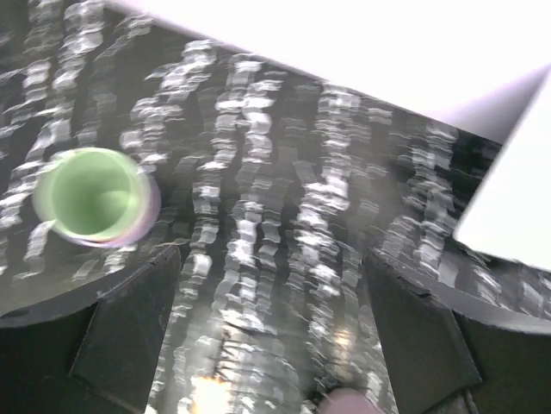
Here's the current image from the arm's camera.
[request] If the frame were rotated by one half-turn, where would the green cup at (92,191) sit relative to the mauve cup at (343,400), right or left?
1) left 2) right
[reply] 2
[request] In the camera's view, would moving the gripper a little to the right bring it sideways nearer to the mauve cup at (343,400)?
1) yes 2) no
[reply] 1
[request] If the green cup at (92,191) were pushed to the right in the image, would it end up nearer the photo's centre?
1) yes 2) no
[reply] 1
